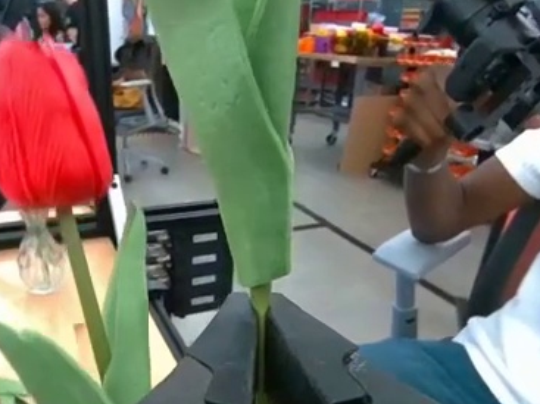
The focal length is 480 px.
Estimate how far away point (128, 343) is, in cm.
13.6
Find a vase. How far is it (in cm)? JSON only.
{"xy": [41, 256], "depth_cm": 60.7}
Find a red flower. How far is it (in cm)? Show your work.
Location: (46, 138)
Edges: (21, 40), (60, 205)
Size in pixels = sqrt((60 - 21)^2 + (205 - 40)^2) = 170 px
Physical size ≈ 4.2 cm
Depth = focal length * physical size / size in pixels = 480 * 4.2 / 170 = 11.9 cm
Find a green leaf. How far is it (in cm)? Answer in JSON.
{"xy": [65, 391], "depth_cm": 12.2}
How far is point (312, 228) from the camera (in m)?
3.337
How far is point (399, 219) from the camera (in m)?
3.453
